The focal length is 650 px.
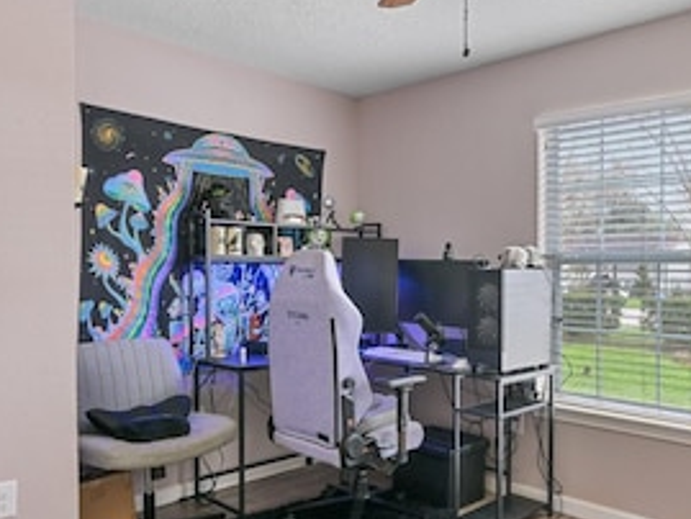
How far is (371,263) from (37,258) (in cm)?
171

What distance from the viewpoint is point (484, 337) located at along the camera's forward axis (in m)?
3.02

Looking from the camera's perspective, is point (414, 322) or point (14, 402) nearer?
point (14, 402)

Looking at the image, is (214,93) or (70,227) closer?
(70,227)

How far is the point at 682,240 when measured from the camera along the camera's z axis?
9.25ft

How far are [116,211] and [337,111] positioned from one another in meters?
1.64

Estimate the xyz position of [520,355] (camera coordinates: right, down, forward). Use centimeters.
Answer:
(85, 46, 301)

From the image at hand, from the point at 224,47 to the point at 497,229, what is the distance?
1.76 meters

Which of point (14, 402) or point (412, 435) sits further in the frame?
point (412, 435)

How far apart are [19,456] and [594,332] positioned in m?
2.55

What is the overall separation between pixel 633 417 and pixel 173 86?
9.40ft

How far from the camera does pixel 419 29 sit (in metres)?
3.10

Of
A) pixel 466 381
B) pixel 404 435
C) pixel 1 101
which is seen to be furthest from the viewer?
pixel 466 381

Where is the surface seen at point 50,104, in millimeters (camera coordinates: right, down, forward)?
(-1054, -564, 2458)

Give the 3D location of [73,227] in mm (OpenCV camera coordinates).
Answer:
(-996, -118, 2509)

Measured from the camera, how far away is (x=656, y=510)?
284 cm

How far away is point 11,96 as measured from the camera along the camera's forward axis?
7.79 ft

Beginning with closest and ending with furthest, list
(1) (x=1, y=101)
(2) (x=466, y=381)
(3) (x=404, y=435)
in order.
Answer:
(1) (x=1, y=101), (3) (x=404, y=435), (2) (x=466, y=381)

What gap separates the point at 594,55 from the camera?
311 cm

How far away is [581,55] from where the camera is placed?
316 centimetres

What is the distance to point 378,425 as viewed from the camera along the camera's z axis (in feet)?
9.28

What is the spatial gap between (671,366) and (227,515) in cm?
227

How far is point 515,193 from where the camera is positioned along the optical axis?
3457 millimetres
